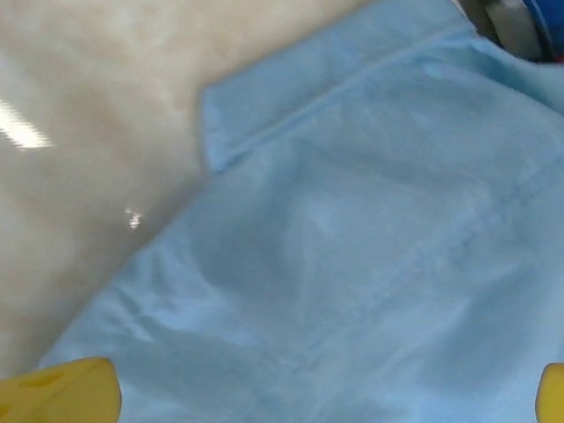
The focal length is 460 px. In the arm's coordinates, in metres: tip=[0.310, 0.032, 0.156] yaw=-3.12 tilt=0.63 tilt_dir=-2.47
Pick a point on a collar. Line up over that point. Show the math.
Collar: pixel (309, 87)
Going straight down, the gripper lands at: (189, 275)
Offset right in the image ≈ 0.065 m
Offset up in the image ≈ 0.087 m
Image right, in the arm's axes = (cos(yaw), sin(yaw)) = (cos(-3.12), sin(-3.12)) = (-1.000, -0.022)
Image up, in the arm's axes = (-sin(yaw), cos(yaw)) = (0.022, -1.000)
Move = offset right × image right + offset up × image up = 0.065 × (-1.000, -0.022) + 0.087 × (0.022, -1.000) = (-0.063, -0.088) m
Target = tip + move = (0.310, 0.032) + (-0.063, -0.088) = (0.247, -0.056) m
Distance to move = √((-0.063)² + (-0.088)²) = 0.108 m
Already lined up (within 0.02 m)? 0.108 ≥ 0.02, so no
